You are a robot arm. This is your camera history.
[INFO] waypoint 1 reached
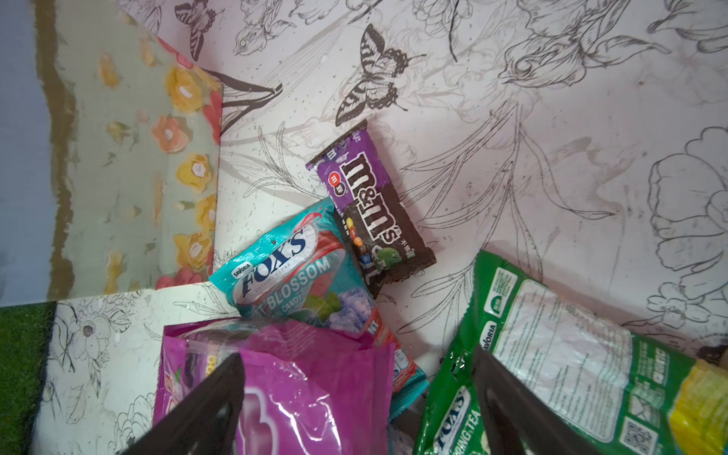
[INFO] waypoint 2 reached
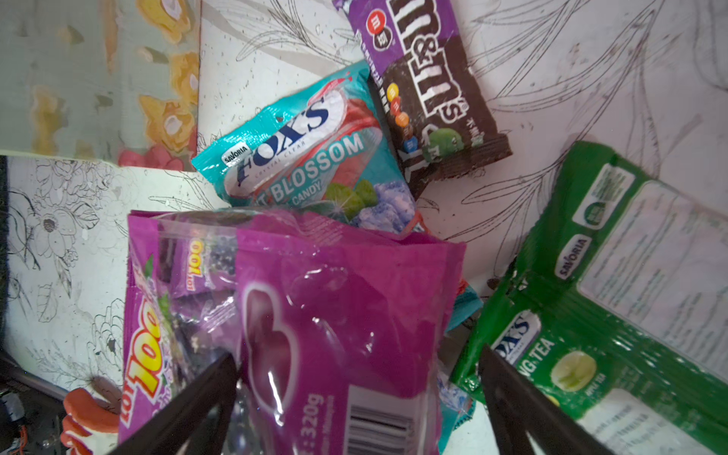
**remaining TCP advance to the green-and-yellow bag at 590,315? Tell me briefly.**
21 millimeters along the approach axis.

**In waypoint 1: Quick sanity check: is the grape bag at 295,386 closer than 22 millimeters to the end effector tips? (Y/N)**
N.

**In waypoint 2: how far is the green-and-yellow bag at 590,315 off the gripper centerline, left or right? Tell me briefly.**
Something like 101 millimeters to the right.

